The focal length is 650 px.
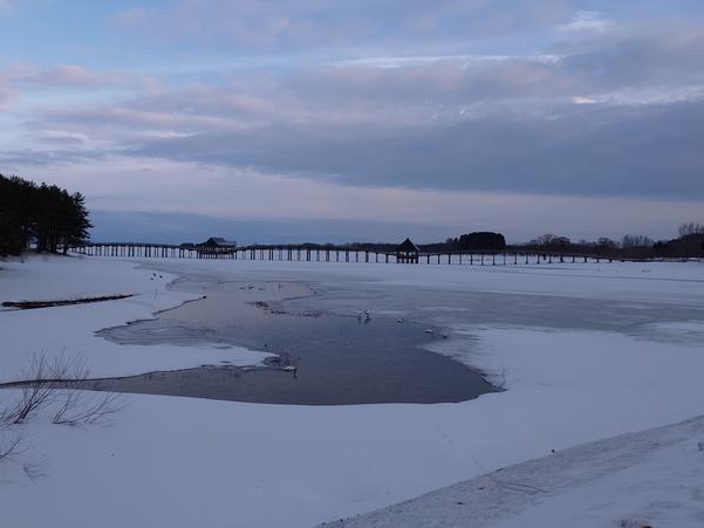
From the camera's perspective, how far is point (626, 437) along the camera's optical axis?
26.5 feet

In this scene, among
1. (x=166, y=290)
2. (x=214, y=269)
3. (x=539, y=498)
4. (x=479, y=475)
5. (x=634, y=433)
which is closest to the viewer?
(x=539, y=498)

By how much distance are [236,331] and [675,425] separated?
42.5 ft

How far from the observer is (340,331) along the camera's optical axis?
62.9 ft

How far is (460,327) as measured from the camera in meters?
20.6

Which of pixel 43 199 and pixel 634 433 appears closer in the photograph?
pixel 634 433

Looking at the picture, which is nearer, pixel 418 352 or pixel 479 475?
pixel 479 475

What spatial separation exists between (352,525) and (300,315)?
59.2 ft

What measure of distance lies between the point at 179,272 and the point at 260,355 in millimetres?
44451

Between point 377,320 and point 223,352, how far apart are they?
332 inches

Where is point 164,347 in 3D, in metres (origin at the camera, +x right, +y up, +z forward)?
(-4.50, -2.00, 15.34)

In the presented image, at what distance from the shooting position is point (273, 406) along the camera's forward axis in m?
9.64

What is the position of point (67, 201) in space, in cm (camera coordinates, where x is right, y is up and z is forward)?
(-3424, 746, 7608)

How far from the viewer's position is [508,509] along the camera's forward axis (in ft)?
17.6

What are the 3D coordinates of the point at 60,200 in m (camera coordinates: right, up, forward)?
(-33.74, 7.31, 73.11)

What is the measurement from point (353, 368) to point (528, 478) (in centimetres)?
727

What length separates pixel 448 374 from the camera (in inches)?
526

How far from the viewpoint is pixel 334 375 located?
12785mm

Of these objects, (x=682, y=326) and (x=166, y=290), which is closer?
(x=682, y=326)

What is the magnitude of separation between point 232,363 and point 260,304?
1413 cm

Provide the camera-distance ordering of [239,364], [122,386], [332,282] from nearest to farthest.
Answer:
[122,386] → [239,364] → [332,282]

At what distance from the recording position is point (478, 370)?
13.8 meters

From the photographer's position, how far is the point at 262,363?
45.0 feet
